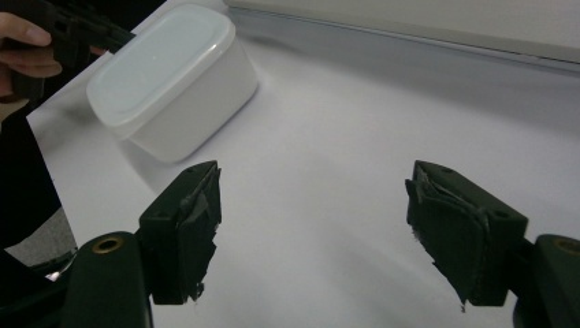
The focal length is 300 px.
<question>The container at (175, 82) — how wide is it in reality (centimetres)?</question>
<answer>Something like 11.3 cm.</answer>
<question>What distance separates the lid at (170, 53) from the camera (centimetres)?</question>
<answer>Around 22.9 cm.</answer>
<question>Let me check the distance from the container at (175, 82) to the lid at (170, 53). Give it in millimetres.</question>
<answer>About 39 mm, straight-line.</answer>
